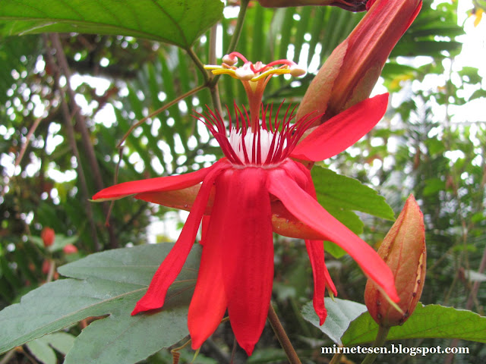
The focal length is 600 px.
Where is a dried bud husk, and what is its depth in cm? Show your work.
Position in the image: (402, 268)
Edge pixels: (387, 325), (413, 196)
Span in pixels = √((413 - 387)² + (325 - 196)²) = 132 px
Real span ≈ 3.8 cm
Distance from the camera = focal length · real span / span in pixels = 600 · 3.8 / 132 = 17.3 cm
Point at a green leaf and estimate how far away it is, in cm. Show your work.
Position in the image: (347, 202)
Edge pixels: (312, 168), (392, 219)
Span in pixels = √((392 - 312)² + (219 - 168)²) = 95 px
Real span ≈ 3.6 cm
Distance from the camera = focal length · real span / span in pixels = 600 · 3.6 / 95 = 22.7 cm
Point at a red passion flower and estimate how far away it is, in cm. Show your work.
Position in the image: (254, 207)
Edge pixels: (195, 348), (302, 73)
Span in pixels = √((302 - 195)² + (348 - 73)²) = 295 px
Real span ≈ 8.4 cm
Distance from the camera = focal length · real span / span in pixels = 600 · 8.4 / 295 = 17.1 cm
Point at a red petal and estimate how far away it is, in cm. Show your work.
Position in the image: (241, 254)
Edge pixels: (242, 169), (247, 353)
Span in pixels = √((247 - 242)² + (353 - 169)²) = 184 px
Real span ≈ 5.0 cm
Distance from the camera = focal length · real span / span in pixels = 600 · 5.0 / 184 = 16.3 cm
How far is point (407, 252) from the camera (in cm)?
17.1
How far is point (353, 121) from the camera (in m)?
0.181
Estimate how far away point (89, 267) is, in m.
0.204
